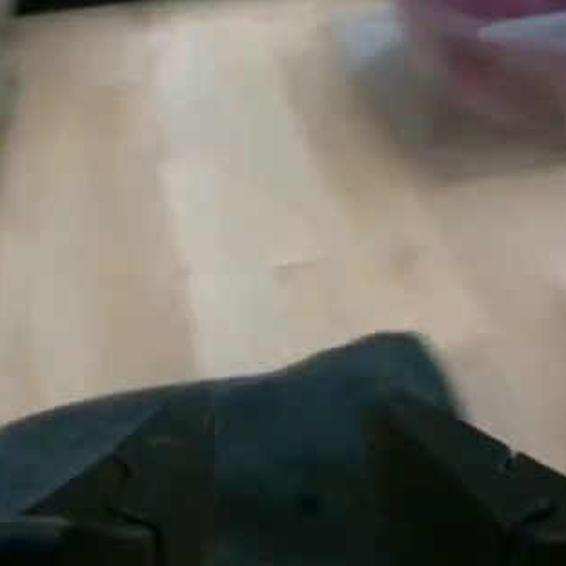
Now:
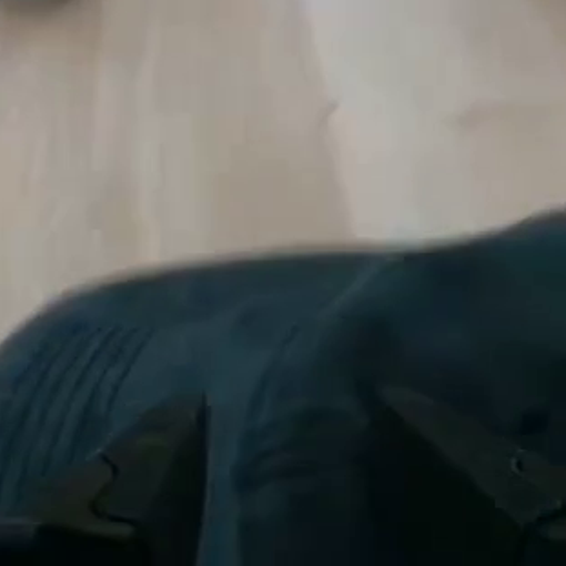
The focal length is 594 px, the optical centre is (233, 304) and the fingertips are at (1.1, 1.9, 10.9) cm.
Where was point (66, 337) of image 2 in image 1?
out of view
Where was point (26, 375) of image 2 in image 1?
out of view
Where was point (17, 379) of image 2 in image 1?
out of view
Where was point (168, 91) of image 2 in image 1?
[58, 260]
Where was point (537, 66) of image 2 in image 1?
[335, 232]
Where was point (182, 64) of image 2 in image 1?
[69, 237]
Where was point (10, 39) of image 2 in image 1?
out of view
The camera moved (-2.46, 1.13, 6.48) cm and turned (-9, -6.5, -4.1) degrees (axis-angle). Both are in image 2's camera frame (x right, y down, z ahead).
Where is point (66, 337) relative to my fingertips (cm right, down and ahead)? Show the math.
Match in image 1: out of view, so can't triangulate
Depth by eye ≈ 17.8 cm
Right of the camera = (x − centre x) × depth ÷ focal length = (66 − 233) × 17.8 ÷ 594 = -5.0 cm
Down from the camera = (y − centre y) × depth ÷ focal length = (337 − 304) × 17.8 ÷ 594 = 1.0 cm
From the fingertips = (right, down, depth) − fingertips = (-5.0, 1.0, 17.8) − (1.1, 1.9, 10.9) = (-6.1, -0.9, 6.9) cm
If I closed now, would that point be between the fingertips? no
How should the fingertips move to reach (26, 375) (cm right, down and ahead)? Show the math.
Match in image 1: out of view, so can't triangulate
Depth by eye ≈ 17.1 cm
Right of the camera = (x − centre x) × depth ÷ focal length = (26 − 233) × 17.1 ÷ 594 = -6.0 cm
Down from the camera = (y − centre y) × depth ÷ focal length = (375 − 304) × 17.1 ÷ 594 = 2.0 cm
From the fingertips = (right, down, depth) − fingertips = (-6.0, 2.0, 17.1) − (1.1, 1.9, 10.9) = (-7.1, 0.1, 6.2) cm
If I closed now, would that point be between the fingertips? no
